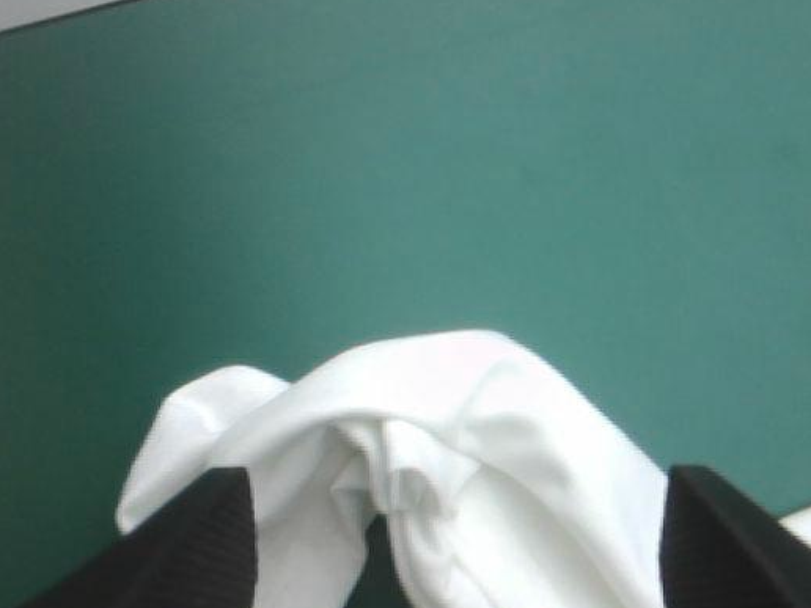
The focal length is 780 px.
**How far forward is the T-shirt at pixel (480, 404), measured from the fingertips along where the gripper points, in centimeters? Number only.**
9.7

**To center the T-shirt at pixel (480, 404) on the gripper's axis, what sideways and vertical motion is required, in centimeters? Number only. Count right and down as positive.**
[0.6, 3.0]

